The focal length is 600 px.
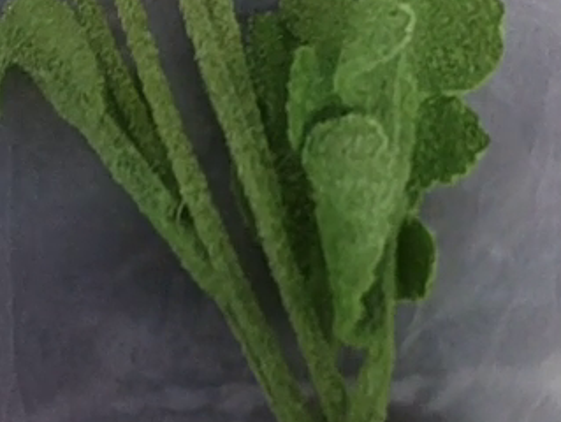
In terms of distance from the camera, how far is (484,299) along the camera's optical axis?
10.2cm

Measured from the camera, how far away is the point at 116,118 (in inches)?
3.60

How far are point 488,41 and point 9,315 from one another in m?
0.10

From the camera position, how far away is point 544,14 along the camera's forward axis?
0.10 meters

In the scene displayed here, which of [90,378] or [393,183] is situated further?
[90,378]

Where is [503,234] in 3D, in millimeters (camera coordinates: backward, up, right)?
(-102, -4, 40)

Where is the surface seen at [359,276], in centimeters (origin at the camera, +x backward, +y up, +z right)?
(-7.9, -0.9, 1.0)

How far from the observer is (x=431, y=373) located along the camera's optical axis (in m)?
0.10

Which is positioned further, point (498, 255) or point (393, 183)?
point (498, 255)

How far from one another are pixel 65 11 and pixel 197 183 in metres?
0.04

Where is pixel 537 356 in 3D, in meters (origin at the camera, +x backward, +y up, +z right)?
(-0.101, -0.027, 0.046)

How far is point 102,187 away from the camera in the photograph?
10.7 cm

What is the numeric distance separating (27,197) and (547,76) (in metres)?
0.10

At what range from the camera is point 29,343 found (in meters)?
0.11

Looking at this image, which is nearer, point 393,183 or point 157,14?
point 393,183

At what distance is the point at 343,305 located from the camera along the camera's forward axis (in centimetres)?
8.1

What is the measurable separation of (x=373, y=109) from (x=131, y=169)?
39mm

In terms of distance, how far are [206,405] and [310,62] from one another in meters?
0.06

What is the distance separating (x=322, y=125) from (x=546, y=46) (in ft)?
0.18

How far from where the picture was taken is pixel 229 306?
0.317ft

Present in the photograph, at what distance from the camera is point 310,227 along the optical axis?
0.09 metres
